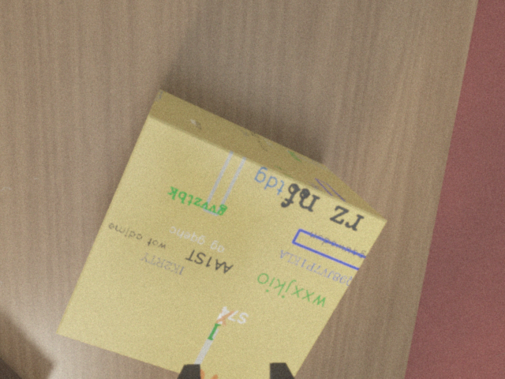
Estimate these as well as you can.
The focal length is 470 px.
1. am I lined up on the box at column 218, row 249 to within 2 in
yes
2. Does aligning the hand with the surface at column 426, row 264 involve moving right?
yes
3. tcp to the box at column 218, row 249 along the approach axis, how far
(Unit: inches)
1.8 in
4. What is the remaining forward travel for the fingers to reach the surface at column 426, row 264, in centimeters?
15.2 cm
